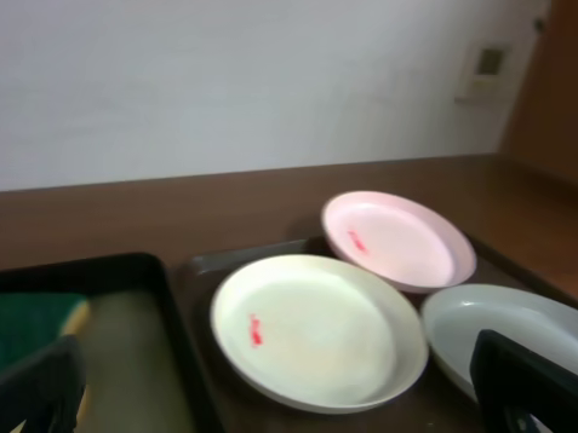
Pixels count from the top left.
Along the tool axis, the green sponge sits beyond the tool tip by 15 cm.
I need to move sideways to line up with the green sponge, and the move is 19 cm to the left.
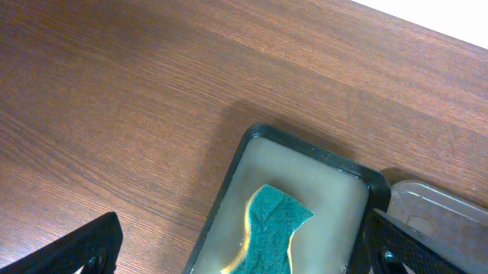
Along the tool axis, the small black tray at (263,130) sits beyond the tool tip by 23 cm.
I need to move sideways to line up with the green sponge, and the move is 4 cm to the right.
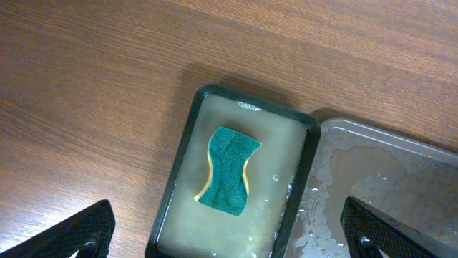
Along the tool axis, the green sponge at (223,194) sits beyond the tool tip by 18 cm.
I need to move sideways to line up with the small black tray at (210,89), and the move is 3 cm to the left.
